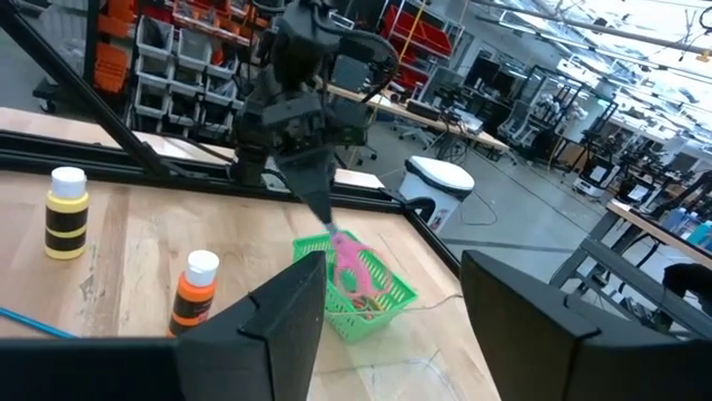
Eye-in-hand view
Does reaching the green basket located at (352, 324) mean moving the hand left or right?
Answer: I'm going with left.
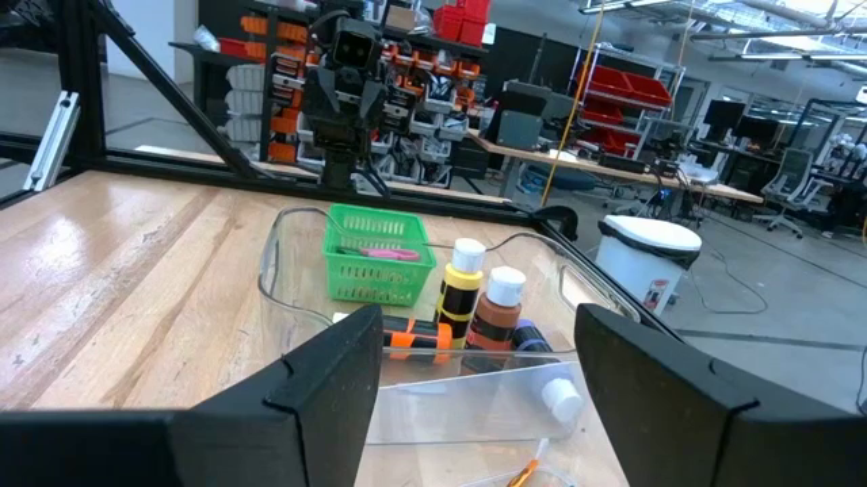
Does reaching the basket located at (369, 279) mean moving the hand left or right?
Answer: I'm going with left.
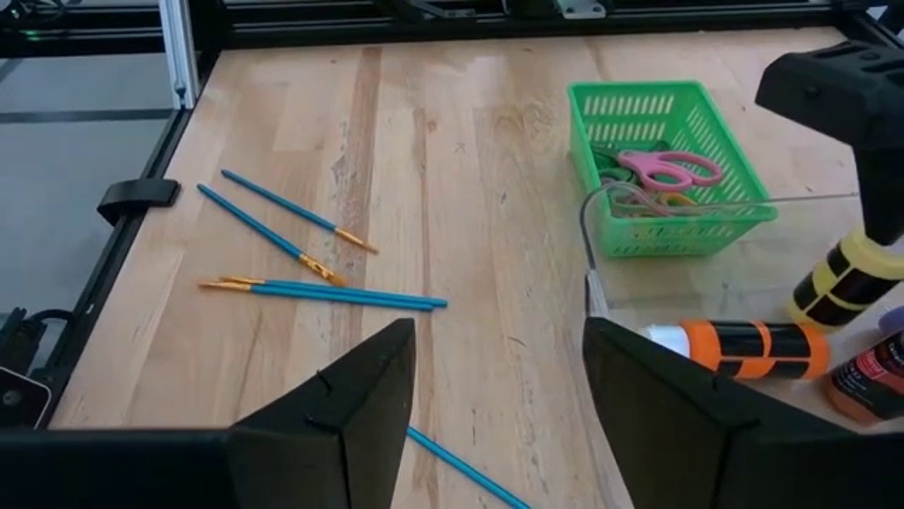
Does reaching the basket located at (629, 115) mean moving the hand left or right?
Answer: I'm going with right.
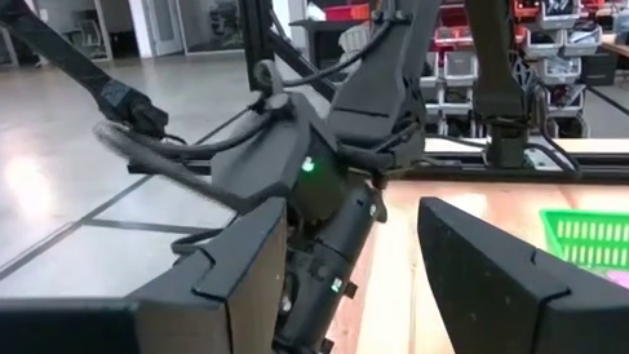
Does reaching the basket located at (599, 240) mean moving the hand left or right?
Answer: I'm going with right.
